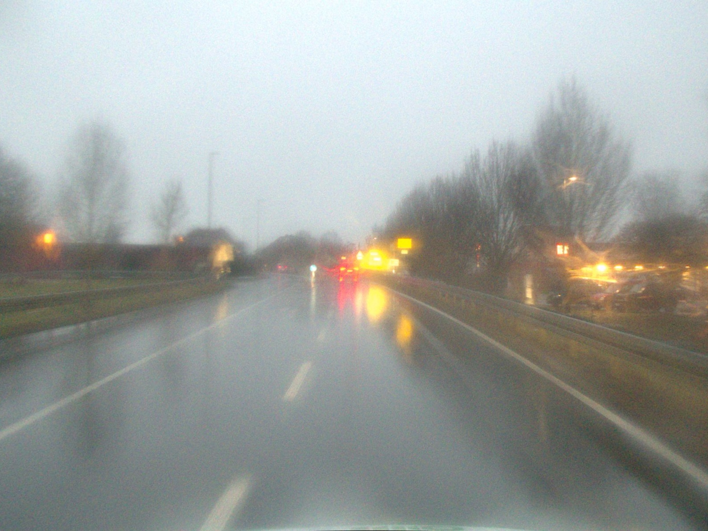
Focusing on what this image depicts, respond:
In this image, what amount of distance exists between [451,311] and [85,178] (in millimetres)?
18103

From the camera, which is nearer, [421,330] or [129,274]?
[421,330]

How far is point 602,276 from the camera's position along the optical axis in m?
22.3

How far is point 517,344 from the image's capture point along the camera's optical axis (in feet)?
44.2

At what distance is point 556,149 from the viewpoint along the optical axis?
2129cm

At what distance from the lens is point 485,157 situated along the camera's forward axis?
1323 inches

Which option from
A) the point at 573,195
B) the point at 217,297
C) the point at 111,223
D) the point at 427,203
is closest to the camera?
the point at 573,195

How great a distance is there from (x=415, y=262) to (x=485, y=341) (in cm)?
3481

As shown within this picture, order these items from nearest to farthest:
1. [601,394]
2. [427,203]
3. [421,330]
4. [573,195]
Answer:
[601,394] < [573,195] < [427,203] < [421,330]

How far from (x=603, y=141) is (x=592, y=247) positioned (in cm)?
313

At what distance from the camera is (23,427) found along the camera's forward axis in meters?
6.72

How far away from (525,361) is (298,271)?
58.8 meters

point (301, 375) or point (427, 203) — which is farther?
point (427, 203)

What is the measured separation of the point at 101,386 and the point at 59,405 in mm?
1258

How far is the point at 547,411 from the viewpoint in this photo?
13252 mm

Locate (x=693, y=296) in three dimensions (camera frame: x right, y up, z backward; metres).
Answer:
(5.81, -0.51, -12.10)

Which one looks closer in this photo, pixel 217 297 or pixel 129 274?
pixel 129 274

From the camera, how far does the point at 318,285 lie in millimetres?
69659

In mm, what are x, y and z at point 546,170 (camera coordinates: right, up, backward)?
(5826, 2732, -21440)

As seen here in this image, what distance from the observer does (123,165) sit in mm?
31389

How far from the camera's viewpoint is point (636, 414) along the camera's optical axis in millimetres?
7339

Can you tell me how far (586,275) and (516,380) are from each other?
10052mm

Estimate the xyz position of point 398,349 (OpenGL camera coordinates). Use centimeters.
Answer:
(305, -539, -4830)
